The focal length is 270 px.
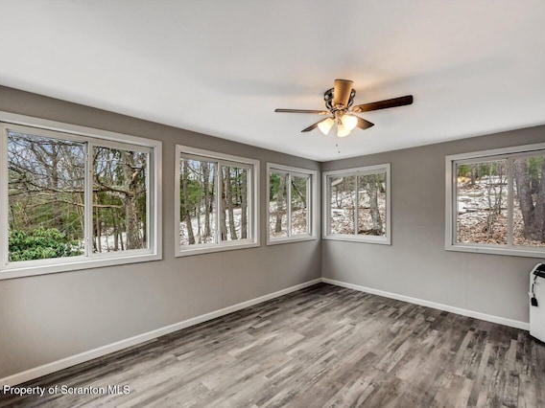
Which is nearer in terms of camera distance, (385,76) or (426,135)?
(385,76)

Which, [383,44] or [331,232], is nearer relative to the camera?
[383,44]

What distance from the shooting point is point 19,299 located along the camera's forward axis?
2.26 m

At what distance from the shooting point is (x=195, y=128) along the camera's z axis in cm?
336

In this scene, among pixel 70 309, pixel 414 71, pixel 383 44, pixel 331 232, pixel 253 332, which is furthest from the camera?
pixel 331 232

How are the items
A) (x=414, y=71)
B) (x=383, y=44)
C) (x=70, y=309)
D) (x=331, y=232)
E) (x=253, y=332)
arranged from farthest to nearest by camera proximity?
(x=331, y=232) > (x=253, y=332) > (x=70, y=309) > (x=414, y=71) > (x=383, y=44)

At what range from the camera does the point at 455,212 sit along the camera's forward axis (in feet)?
12.9

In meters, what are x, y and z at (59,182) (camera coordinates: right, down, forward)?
(-2.04, -0.21, 2.55)

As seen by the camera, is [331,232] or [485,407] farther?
[331,232]

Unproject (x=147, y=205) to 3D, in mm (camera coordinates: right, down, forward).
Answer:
(-1462, 17, 3102)

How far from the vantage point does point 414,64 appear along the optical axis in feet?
6.23

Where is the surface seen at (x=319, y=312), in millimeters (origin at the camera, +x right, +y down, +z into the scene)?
(672, 1572, 3844)

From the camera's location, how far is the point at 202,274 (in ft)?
11.5

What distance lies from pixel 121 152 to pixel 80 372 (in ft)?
7.10

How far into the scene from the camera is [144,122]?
3.03 meters

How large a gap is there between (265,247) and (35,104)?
325 cm

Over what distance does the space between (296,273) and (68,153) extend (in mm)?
3807

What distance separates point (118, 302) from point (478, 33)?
369 cm

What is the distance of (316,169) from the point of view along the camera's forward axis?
5398 millimetres

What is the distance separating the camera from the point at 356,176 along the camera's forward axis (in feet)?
16.5

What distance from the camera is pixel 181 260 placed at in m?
3.31

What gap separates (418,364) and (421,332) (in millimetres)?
777

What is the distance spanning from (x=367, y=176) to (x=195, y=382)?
410 cm
